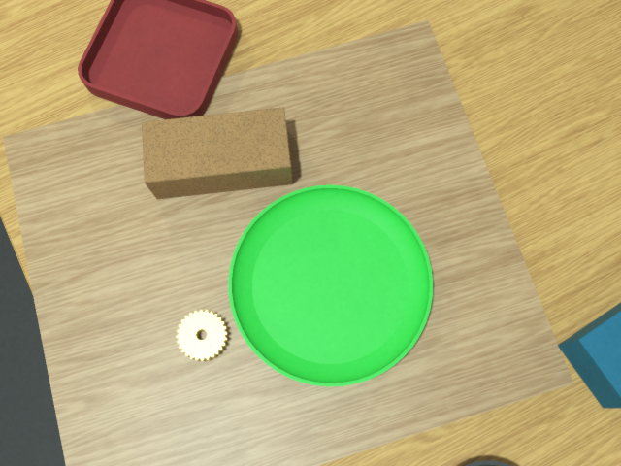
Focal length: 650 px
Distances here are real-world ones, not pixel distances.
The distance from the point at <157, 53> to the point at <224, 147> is 6 in.
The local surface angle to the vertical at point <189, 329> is 90°.
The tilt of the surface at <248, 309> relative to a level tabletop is 25°.
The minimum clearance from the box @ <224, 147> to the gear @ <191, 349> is 4 in.
